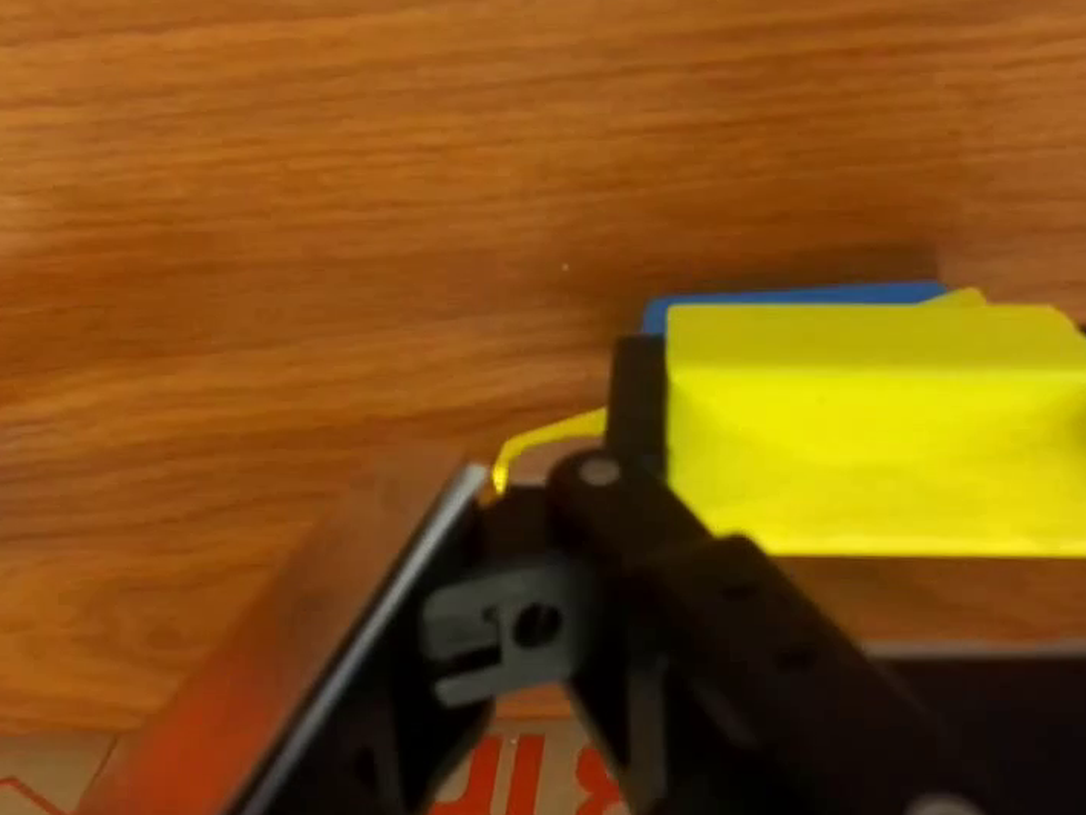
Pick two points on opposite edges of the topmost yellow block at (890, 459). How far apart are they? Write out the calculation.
Physical span ~ 3.7 cm
Endpoints: (890, 557), (891, 306)
Apparent span = sqrt((891 - 890)**2 + (557 - 306)**2) = 251 px
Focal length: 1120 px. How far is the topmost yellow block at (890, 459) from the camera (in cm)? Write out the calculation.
Depth = focal length * physical span / apparent span = 1120 * 3.7 / 251 = 16.5 cm
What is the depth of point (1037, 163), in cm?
22.0
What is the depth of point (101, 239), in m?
0.241
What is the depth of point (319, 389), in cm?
24.8
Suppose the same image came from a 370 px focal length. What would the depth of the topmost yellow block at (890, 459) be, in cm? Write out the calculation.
Depth = focal length * physical span / apparent span = 370 * 3.7 / 251 = 5.5 cm
